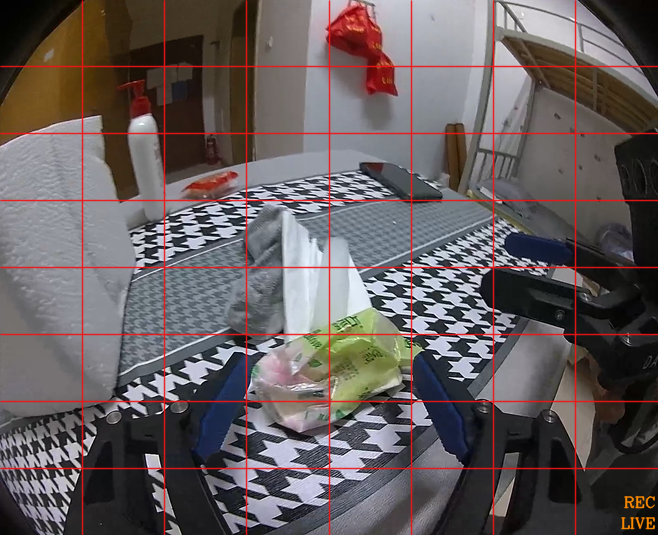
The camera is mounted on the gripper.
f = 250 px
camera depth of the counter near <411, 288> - 0.20 metres
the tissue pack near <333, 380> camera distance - 0.11 metres
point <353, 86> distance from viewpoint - 1.11 metres
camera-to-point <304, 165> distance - 0.44 metres
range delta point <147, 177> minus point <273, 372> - 0.12 metres
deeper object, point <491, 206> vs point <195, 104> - Point <195, 104>
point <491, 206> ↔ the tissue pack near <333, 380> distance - 1.42 metres
